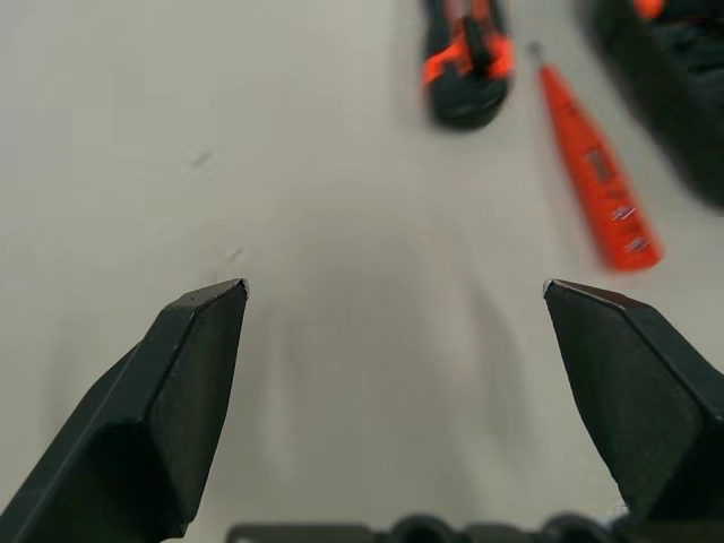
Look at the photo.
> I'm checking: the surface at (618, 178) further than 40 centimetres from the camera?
nope
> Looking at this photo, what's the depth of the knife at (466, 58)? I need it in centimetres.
18.3 centimetres
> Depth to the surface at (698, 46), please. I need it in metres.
0.183 metres
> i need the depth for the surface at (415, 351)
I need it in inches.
5.9 inches
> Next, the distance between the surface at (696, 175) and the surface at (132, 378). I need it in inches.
8.0 inches
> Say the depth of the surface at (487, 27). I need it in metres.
0.190 metres
